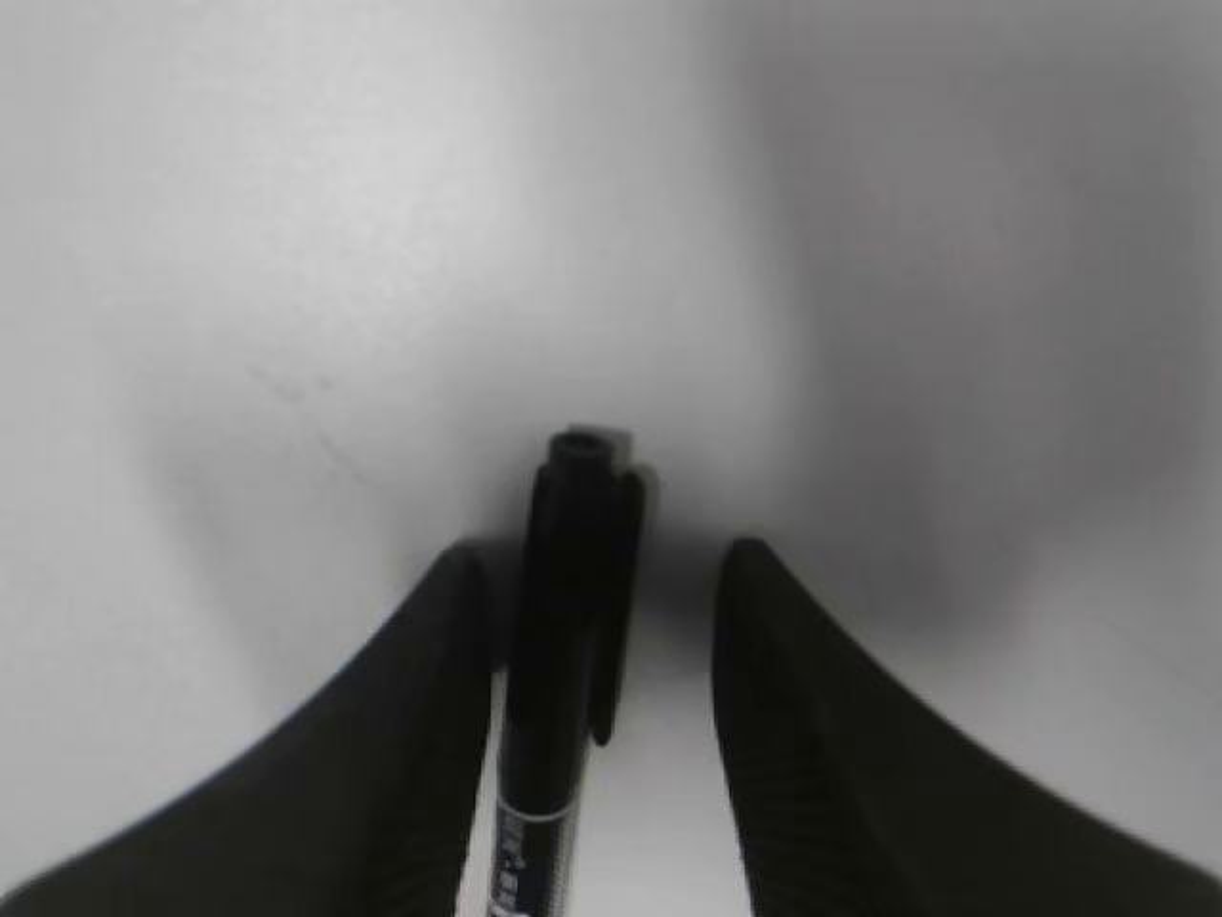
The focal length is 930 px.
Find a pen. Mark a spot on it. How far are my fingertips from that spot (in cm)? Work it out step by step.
Where the fingertips would meet: at (606, 620), depth ≈ 12.1 cm
Pen: at (587, 507), depth ≈ 10.6 cm
Forward = object depth − fingertip depth = 10.6 − 12.1 = -1.5 cm
Right of the fingertips ≈ -0.2 cm
Down from the fingertips ≈ -1.6 cm
Total distance = √(forward² + right² + down²) = √((-1.5)² + (-0.2)² + (-1.6)²) = 2.2 cm
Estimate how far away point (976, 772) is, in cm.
7.1
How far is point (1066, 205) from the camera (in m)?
0.101
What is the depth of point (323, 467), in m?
0.111
